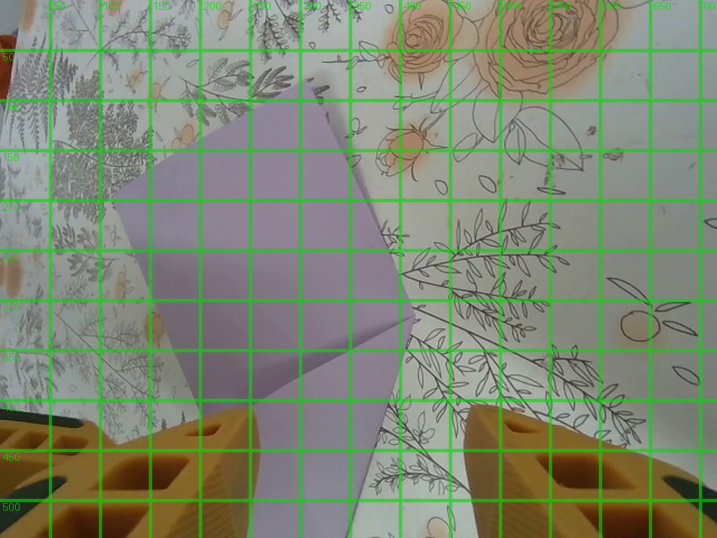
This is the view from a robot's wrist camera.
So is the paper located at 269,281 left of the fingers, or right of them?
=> left
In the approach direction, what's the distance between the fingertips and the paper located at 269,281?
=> around 9 cm
